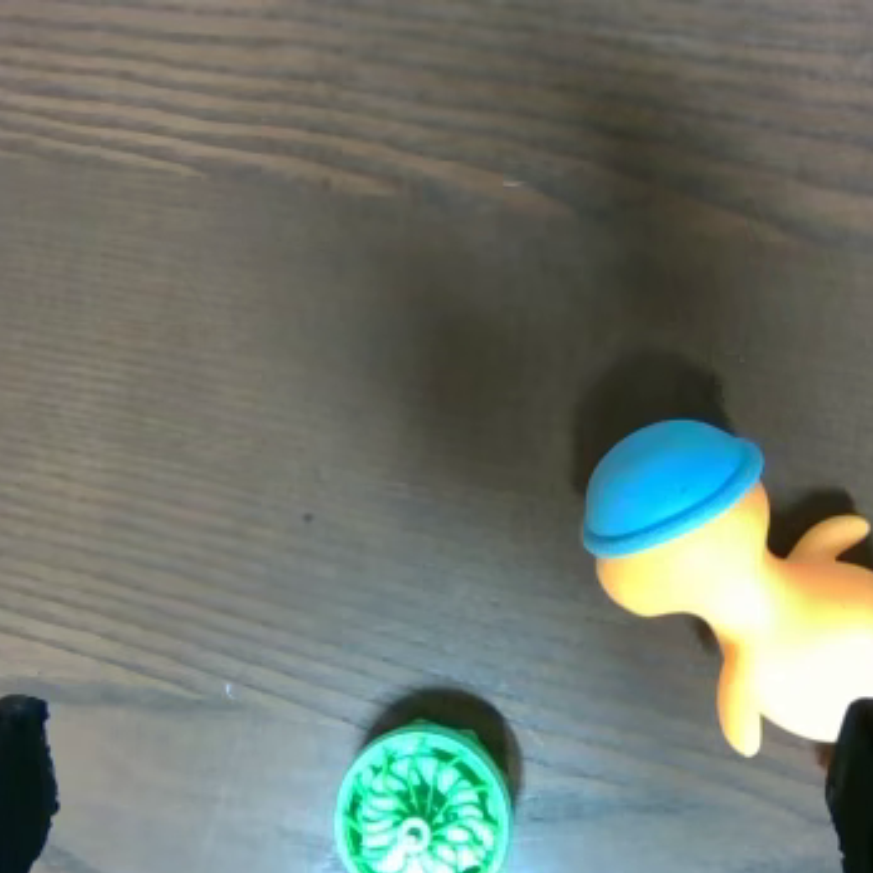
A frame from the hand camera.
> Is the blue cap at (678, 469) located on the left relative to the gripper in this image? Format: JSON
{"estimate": false}
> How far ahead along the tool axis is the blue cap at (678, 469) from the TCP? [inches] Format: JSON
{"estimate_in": 4.7}
